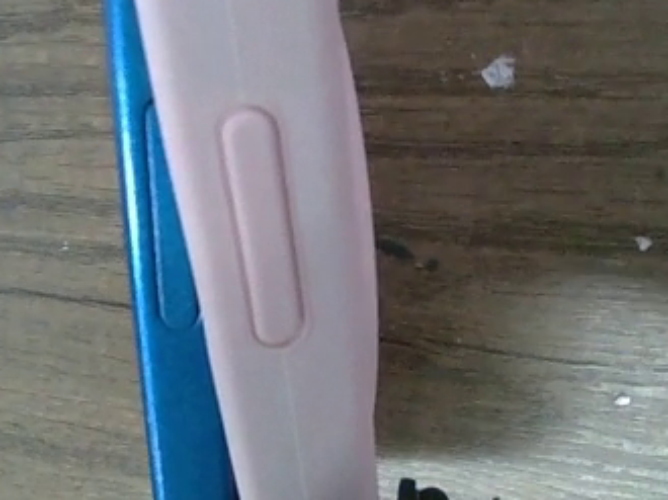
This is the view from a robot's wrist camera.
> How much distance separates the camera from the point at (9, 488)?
The point at (9, 488) sits about 20.5 centimeters away.
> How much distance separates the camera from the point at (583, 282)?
The point at (583, 282) sits about 12.9 centimeters away.
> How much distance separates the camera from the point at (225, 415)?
The point at (225, 415) sits about 6.1 centimeters away.
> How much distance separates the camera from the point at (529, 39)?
The point at (529, 39) sits about 12.3 centimeters away.
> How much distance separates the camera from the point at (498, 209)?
The point at (498, 209) sits about 13.2 centimeters away.
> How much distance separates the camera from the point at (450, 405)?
The point at (450, 405) sits about 14.5 centimeters away.
